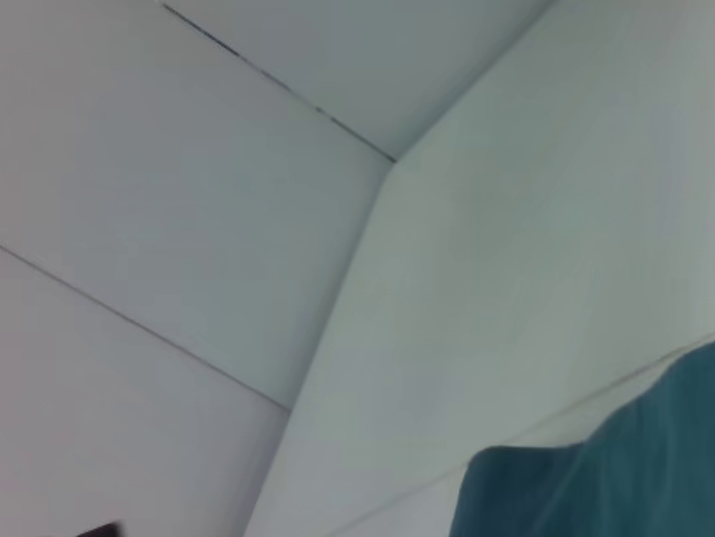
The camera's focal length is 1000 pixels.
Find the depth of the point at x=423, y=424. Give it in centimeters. Around 76 cm.
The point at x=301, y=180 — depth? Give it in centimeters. The point at x=301, y=180 sits about 128 cm away.
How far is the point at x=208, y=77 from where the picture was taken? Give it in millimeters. 1267 mm.
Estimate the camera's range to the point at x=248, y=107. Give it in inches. 51 in or so.
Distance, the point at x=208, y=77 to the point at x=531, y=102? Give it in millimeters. The distance is about 465 mm.
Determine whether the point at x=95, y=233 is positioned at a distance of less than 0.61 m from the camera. nope
